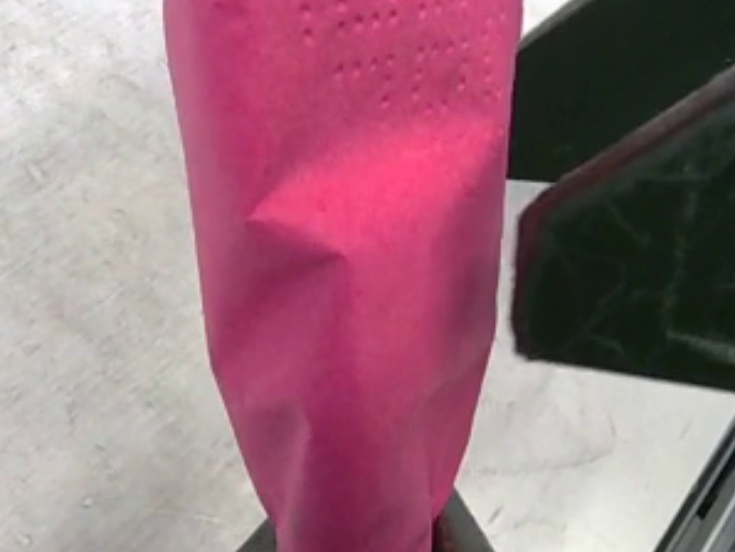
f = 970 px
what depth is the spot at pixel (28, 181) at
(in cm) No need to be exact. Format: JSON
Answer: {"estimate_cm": 26}
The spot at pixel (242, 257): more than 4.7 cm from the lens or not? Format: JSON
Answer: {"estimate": true}
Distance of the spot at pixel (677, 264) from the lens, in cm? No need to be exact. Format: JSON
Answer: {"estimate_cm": 7}
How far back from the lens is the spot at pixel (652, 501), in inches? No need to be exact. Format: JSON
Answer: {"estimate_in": 13}
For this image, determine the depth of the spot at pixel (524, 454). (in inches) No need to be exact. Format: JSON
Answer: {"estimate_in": 12}
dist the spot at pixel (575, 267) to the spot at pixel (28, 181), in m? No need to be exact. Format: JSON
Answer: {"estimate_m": 0.21}
